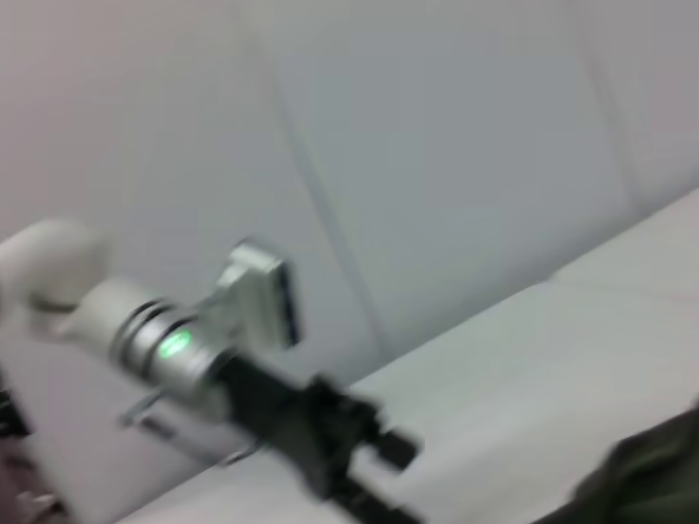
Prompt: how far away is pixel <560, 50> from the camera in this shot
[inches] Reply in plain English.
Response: The depth is 36 in.

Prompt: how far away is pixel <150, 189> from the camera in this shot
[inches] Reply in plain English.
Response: The depth is 32 in.

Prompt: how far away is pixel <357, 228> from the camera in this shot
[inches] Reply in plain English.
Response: The depth is 35 in.

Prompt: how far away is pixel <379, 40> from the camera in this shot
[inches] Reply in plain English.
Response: The depth is 34 in.

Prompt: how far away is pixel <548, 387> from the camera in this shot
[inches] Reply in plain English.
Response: The depth is 24 in.

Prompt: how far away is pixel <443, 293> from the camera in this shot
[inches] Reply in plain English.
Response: The depth is 36 in.

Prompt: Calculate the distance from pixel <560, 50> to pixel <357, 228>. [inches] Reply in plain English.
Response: That's roughly 14 in.

